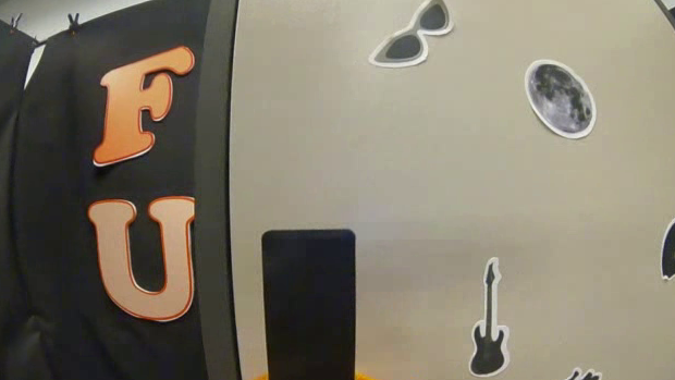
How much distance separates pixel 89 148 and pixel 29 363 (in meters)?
0.657

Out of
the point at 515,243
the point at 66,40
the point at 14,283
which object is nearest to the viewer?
the point at 515,243

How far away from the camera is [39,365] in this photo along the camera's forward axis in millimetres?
550

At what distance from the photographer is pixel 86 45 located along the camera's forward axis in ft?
2.567

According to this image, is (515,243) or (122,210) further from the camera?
(122,210)

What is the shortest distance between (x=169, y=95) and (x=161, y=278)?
1.506 ft

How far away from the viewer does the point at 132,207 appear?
668 millimetres

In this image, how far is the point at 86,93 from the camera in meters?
0.740

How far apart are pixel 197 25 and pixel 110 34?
0.998 feet

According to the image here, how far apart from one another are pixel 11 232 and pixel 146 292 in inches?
18.42

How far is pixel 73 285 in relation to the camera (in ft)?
2.099

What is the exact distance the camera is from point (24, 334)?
56.0cm

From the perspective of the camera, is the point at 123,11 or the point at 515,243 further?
the point at 123,11

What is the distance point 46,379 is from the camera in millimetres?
544

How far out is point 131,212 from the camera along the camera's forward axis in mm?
666

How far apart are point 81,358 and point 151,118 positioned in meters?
0.680

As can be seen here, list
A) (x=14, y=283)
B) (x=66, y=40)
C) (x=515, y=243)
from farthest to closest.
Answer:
(x=66, y=40)
(x=14, y=283)
(x=515, y=243)

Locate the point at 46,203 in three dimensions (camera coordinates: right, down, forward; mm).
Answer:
(-721, 12, 674)

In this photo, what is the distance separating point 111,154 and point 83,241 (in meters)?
0.240

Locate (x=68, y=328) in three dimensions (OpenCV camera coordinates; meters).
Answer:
(-0.643, 0.359, 0.609)

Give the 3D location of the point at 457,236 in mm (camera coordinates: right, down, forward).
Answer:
(58, 24, 163)

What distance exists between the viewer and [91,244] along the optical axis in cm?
65.9

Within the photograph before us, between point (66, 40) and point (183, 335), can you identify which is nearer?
point (183, 335)
